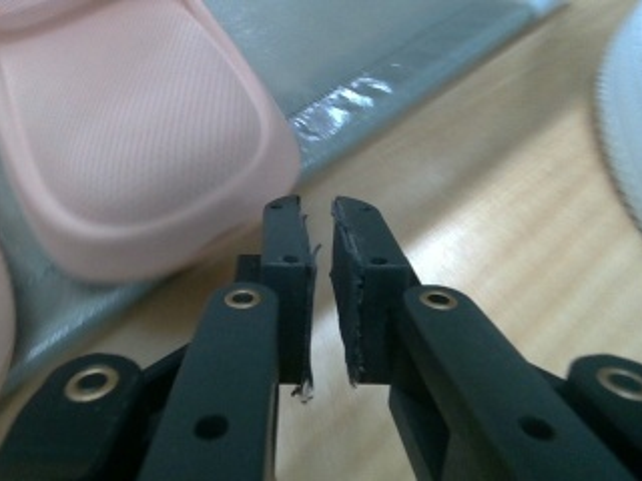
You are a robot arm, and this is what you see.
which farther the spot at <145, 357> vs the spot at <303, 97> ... spot at <303, 97>
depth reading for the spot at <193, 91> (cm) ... 13.6
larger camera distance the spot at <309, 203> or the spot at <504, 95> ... spot at <504, 95>
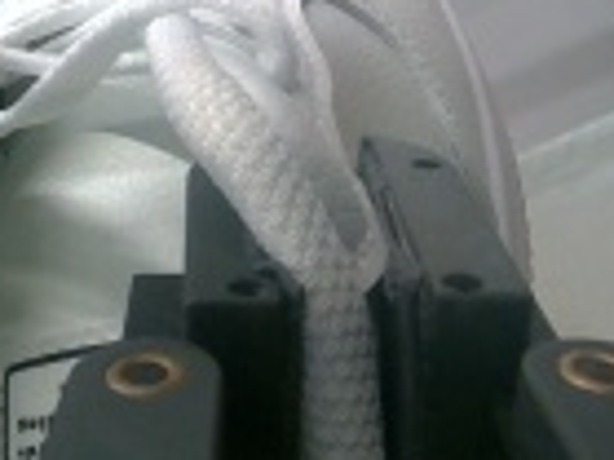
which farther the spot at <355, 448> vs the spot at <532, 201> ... spot at <532, 201>
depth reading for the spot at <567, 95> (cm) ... 175.8
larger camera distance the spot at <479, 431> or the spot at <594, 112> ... spot at <594, 112>
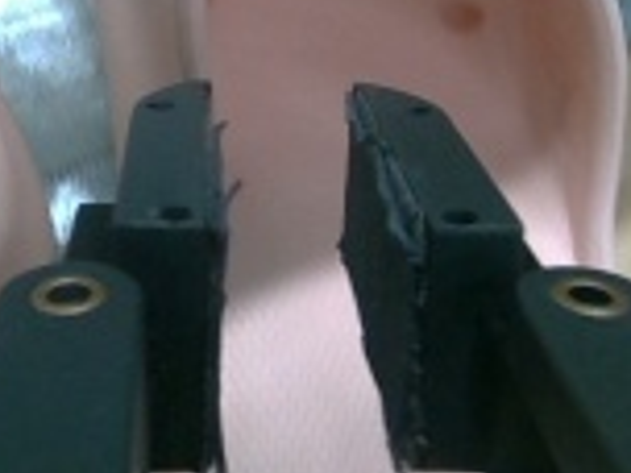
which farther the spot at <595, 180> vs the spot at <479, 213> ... spot at <595, 180>
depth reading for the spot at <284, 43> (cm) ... 20.4
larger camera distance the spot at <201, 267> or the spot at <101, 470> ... spot at <201, 267>
